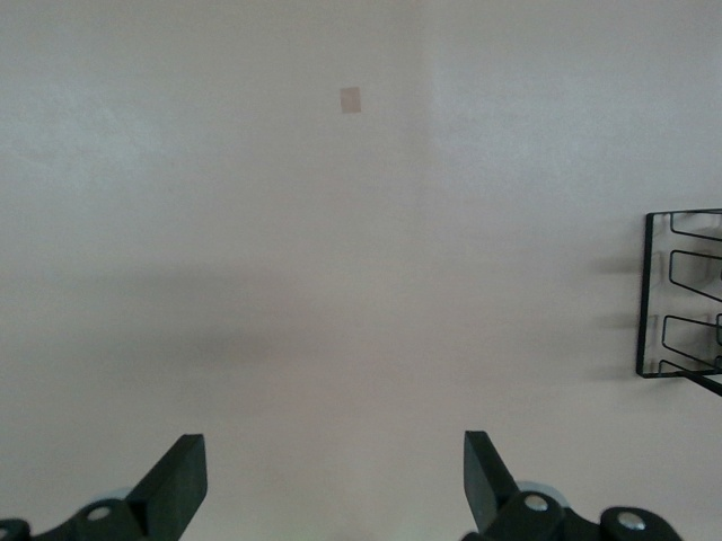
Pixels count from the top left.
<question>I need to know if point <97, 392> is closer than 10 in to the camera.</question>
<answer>No</answer>
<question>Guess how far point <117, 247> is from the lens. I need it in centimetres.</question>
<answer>About 55.9 cm</answer>
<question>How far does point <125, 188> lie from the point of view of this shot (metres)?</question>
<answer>About 0.546 m</answer>
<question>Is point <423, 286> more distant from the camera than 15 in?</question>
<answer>Yes</answer>
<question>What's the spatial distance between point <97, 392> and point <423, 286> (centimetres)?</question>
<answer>About 46.8 cm</answer>
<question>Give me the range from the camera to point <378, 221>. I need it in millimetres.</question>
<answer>About 557 mm</answer>
